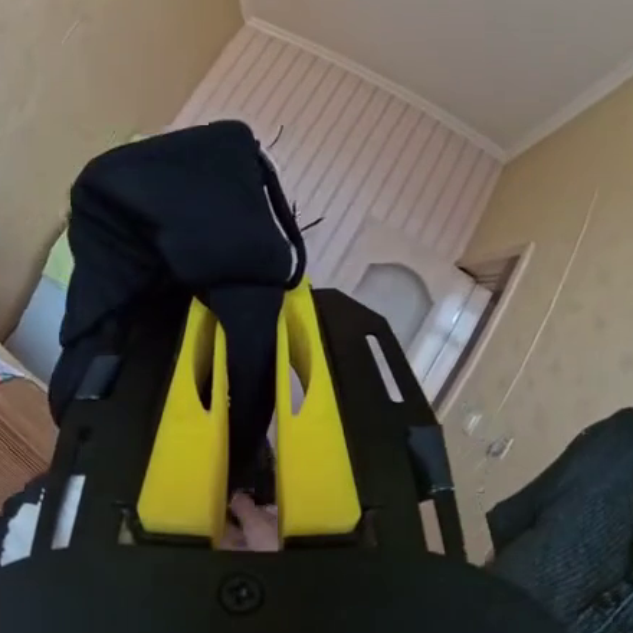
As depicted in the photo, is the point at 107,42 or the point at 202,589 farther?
the point at 107,42

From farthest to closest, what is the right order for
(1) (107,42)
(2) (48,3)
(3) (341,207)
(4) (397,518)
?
(3) (341,207)
(1) (107,42)
(2) (48,3)
(4) (397,518)

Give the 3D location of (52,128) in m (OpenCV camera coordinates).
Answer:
(-1.172, -0.828, 1.440)

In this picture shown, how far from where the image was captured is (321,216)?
228.4cm

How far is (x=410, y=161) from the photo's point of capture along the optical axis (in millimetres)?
2374

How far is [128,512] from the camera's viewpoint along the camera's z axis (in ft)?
0.204

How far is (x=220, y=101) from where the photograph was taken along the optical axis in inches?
87.33

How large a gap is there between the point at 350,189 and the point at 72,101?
1.574m

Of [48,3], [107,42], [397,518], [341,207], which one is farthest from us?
[341,207]

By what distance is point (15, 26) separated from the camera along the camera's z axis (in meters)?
0.964

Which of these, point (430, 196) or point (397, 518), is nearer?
point (397, 518)

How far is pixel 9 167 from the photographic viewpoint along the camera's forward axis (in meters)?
1.344

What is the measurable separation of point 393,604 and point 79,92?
80.95 inches

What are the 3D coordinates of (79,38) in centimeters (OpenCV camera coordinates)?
(-97.7, -116.6, 125.9)

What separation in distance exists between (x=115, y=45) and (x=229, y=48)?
3.211 ft

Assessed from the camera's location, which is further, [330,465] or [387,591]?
[330,465]

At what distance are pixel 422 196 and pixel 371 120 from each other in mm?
568

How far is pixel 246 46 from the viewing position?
2.242 metres

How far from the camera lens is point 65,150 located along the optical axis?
1.593m

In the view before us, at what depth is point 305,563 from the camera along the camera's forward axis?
2.13 inches

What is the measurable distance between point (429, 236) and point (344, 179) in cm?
61.6

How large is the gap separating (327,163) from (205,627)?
7.995ft

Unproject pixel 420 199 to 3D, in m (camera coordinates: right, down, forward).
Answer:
(0.648, -0.697, 2.382)
